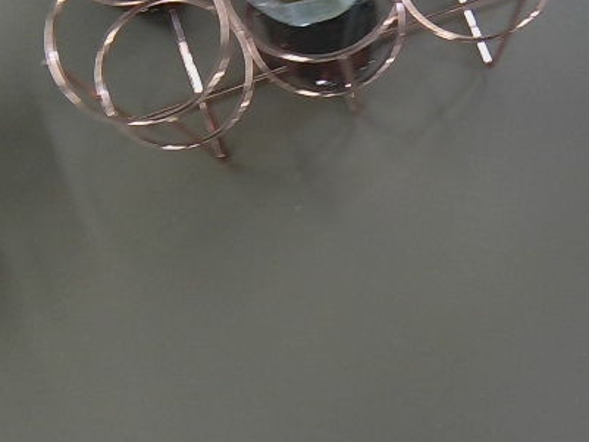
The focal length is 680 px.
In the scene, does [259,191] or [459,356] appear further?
[259,191]

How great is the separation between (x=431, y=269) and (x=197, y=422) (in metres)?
0.175

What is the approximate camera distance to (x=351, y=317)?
0.433m

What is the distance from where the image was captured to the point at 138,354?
44.8 centimetres

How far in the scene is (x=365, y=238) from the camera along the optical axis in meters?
0.438

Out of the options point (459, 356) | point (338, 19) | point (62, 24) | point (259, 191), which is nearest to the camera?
point (338, 19)

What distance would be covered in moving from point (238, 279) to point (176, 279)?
4.0 centimetres

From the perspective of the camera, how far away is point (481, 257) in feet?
1.400

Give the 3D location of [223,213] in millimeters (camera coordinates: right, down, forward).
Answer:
(-46, -5, 451)

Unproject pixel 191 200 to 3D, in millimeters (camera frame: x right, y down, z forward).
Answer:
(-67, -14, 455)

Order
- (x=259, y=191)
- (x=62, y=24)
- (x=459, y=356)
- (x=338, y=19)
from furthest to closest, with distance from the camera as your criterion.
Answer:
(x=62, y=24) > (x=259, y=191) > (x=459, y=356) > (x=338, y=19)

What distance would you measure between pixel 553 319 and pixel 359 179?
0.494 ft

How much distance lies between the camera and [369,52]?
44.1 centimetres

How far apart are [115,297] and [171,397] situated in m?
0.073

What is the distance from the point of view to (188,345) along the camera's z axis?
1.458ft

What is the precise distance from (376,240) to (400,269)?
2.4 cm

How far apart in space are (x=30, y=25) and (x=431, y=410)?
377 mm

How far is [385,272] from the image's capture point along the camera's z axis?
17.06 inches

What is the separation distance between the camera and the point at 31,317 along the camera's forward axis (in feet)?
1.507

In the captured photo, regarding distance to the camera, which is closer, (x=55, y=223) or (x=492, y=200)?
(x=492, y=200)

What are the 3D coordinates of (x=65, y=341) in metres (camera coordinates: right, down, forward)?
(-0.146, 0.077, 0.455)

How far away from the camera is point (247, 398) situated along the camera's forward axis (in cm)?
43.6
